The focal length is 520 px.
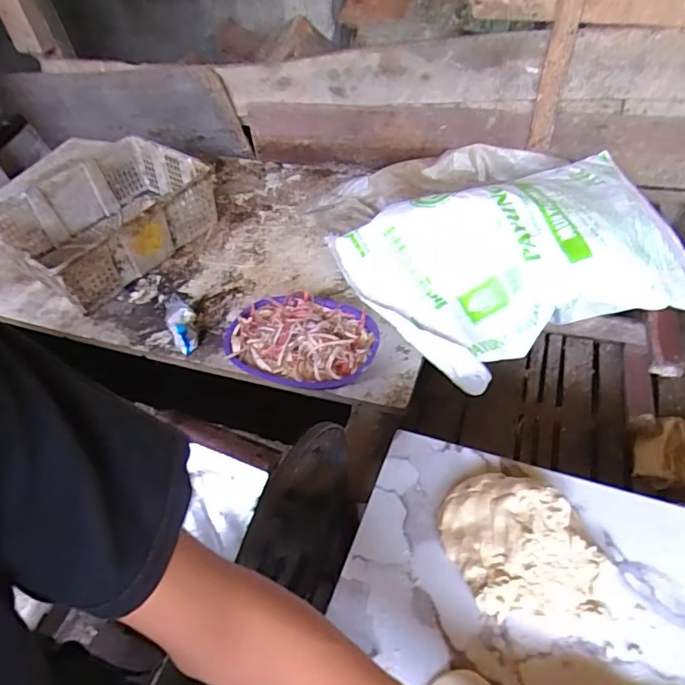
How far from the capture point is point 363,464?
3.149 ft

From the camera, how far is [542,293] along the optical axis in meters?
0.967

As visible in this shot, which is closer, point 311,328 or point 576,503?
point 576,503

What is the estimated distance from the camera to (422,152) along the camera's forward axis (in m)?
1.456

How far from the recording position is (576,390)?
1.166m

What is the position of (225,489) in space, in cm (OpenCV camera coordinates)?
(-14.2, 17.8, 65.3)

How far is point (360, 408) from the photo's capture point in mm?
1009

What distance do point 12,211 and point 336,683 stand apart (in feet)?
4.473

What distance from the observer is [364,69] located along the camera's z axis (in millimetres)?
1329

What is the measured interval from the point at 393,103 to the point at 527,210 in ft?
2.033

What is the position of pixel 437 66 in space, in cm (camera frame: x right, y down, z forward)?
(24.4, -71.0, 131.1)

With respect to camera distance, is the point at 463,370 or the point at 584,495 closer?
the point at 584,495

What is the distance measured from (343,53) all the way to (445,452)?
1103 millimetres

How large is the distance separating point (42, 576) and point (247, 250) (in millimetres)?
1117

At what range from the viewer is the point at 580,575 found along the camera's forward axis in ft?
1.786

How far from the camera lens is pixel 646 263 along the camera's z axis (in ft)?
3.206

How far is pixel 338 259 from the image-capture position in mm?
1105

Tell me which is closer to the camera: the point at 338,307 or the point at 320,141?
the point at 338,307

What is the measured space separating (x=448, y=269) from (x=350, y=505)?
1.606 ft

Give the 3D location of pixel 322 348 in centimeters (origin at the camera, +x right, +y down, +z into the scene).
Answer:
(-3.6, 1.0, 96.3)

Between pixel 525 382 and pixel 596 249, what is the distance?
1.168 feet

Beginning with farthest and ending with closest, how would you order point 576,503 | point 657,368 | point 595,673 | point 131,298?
1. point 131,298
2. point 657,368
3. point 576,503
4. point 595,673

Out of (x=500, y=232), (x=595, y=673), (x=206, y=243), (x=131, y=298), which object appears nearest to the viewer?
(x=595, y=673)
